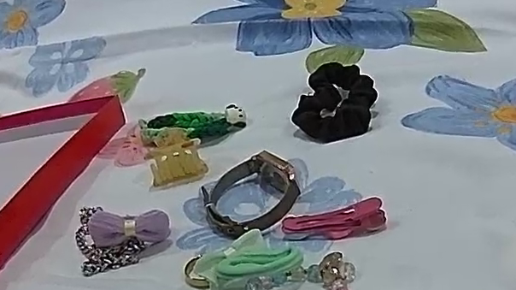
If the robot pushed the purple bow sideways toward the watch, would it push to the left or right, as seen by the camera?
right
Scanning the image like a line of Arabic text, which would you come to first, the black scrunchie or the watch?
the black scrunchie
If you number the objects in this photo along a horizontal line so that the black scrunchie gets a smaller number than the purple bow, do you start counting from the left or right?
right
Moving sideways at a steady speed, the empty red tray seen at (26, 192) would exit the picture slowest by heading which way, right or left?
right
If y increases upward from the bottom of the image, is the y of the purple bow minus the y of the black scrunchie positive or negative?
negative
